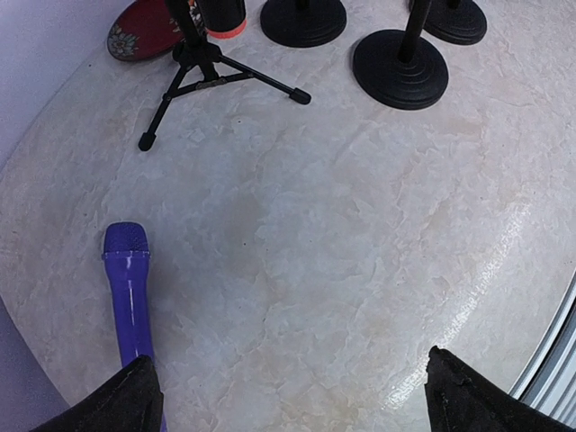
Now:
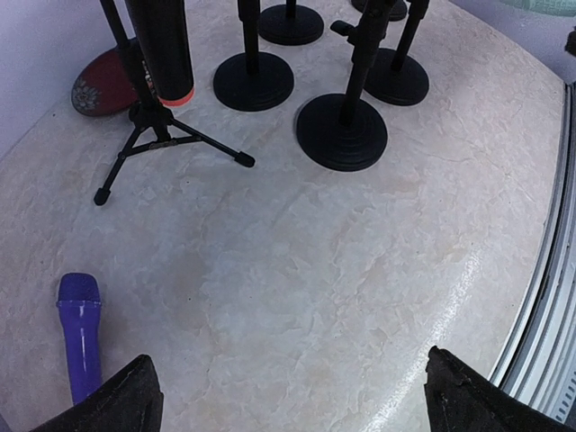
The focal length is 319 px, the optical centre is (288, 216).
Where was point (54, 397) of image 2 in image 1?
[101, 353]
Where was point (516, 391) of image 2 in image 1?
[567, 353]
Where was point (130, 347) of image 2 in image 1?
[181, 298]
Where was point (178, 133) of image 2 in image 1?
[227, 71]
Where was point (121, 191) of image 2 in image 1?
[168, 134]
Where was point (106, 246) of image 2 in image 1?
[153, 192]
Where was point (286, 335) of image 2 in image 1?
[347, 281]
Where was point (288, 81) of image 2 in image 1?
[340, 16]
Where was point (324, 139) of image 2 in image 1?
[383, 75]
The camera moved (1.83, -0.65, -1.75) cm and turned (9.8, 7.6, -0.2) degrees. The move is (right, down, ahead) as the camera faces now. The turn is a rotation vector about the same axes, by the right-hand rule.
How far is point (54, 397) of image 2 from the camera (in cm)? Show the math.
Match in image 1: (101, 353)
Lens distortion: too large to triangulate
Depth ≈ 24.3 cm
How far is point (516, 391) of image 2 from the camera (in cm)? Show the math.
Match in image 1: (567, 353)
Lens distortion: too large to triangulate
Depth ≈ 26.5 cm
